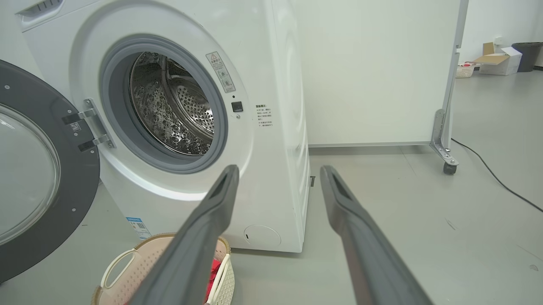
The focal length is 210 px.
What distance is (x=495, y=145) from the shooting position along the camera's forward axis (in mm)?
1001

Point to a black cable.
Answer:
(508, 189)

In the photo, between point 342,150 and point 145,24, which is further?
point 342,150

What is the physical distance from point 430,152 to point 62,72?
58.40 inches

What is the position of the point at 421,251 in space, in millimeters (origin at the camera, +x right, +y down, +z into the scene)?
(451, 245, 601)

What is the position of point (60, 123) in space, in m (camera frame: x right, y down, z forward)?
(-0.503, -0.110, 0.475)

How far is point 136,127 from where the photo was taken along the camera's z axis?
580mm

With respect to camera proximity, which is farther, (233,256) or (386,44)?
(386,44)

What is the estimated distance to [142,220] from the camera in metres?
0.720

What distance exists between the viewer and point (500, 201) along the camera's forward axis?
692 mm

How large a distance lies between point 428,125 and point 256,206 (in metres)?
0.933

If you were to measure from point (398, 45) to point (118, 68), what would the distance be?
3.232 feet

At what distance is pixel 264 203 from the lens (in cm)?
55.7

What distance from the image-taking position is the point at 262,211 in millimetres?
572

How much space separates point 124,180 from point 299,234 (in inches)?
21.90

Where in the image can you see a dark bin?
[524,55]

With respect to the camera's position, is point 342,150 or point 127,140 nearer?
point 127,140

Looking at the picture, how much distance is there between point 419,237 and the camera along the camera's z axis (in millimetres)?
644

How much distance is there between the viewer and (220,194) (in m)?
0.092
